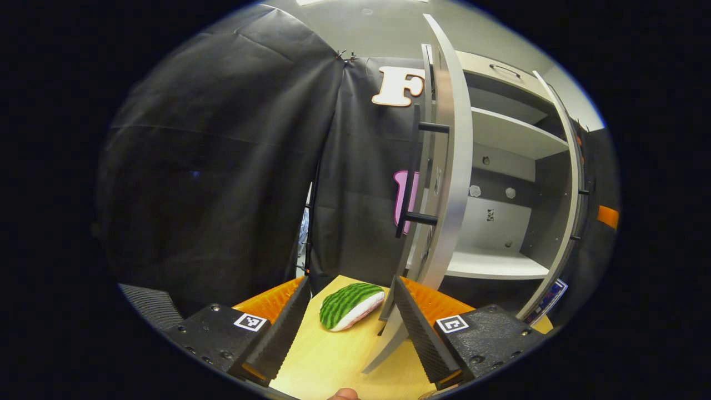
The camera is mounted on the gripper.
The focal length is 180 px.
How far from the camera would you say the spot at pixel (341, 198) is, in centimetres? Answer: approx. 72.5 cm
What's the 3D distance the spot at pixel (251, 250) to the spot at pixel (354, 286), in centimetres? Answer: approx. 34.4 cm
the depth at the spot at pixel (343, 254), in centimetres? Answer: approx. 79.0 cm
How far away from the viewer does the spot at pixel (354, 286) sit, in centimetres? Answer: approx. 51.9 cm
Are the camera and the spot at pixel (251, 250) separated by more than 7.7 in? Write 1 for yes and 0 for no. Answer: 1
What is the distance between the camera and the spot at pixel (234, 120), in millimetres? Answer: approx. 323 mm
